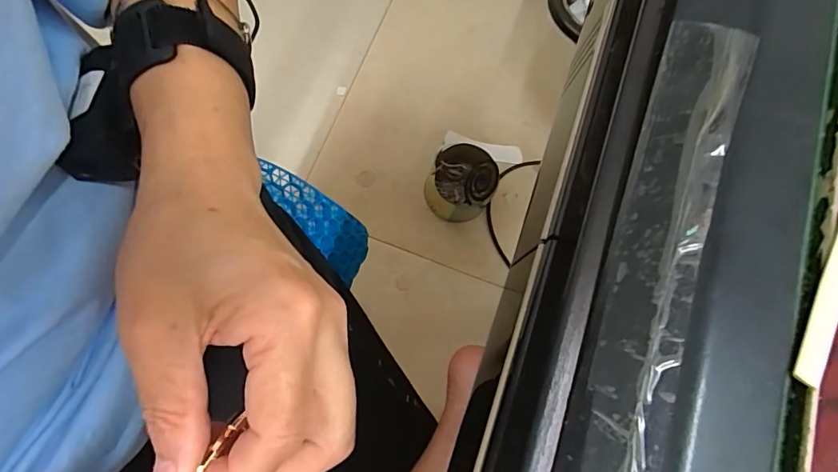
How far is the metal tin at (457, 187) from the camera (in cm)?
91.4
